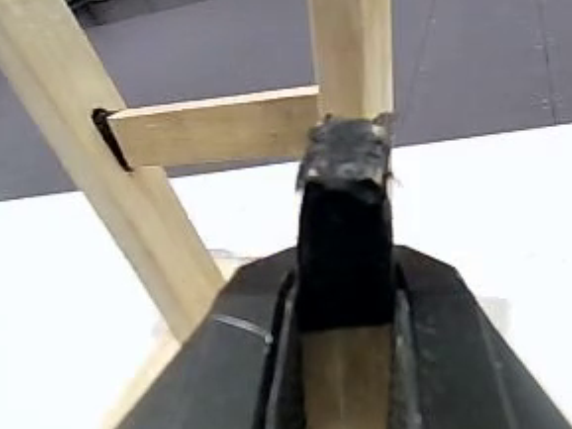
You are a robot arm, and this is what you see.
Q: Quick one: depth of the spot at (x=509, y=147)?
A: 0.399 meters.
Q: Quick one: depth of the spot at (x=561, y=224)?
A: 0.324 meters.
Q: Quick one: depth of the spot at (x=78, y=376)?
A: 0.362 meters.
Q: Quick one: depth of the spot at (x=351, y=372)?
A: 0.087 meters.
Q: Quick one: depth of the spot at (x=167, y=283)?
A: 0.289 meters.
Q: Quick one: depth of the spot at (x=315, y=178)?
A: 0.081 meters.
